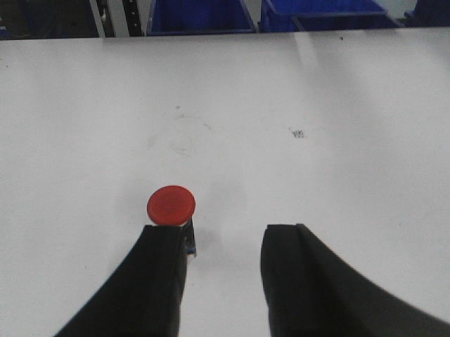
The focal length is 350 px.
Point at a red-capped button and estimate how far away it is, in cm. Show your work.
Location: (171, 204)
Endpoints: (147, 205), (195, 205)
Size in pixels = 195 − 147 = 48 px
Real size ≈ 3.8 cm
Distance = focal length × real size / size in pixels = 350 × 3.8 / 48 = 27.7 cm
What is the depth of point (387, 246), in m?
0.340
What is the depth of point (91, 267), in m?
0.319
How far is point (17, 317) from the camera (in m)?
0.291
